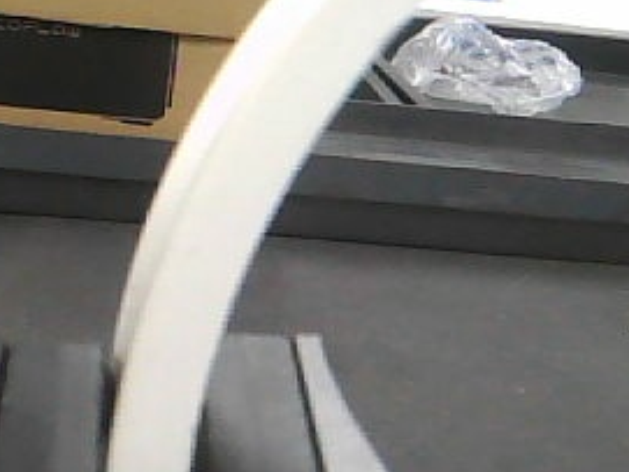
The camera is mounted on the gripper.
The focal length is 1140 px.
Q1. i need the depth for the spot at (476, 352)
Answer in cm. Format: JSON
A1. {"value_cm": 86.5}

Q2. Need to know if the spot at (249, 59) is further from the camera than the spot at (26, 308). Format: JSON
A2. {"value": false}

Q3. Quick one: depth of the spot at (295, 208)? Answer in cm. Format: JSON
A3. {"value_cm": 96.4}

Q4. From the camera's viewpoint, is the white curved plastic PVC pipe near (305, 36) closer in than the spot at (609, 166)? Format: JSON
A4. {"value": true}

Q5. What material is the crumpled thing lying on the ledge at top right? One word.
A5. Plastic

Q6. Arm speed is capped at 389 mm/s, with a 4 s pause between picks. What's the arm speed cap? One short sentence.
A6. The arm speed cap is 389 mm/s.

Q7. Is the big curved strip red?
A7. No, it's white.

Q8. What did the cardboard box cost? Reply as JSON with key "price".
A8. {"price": "can't tell from the photo"}

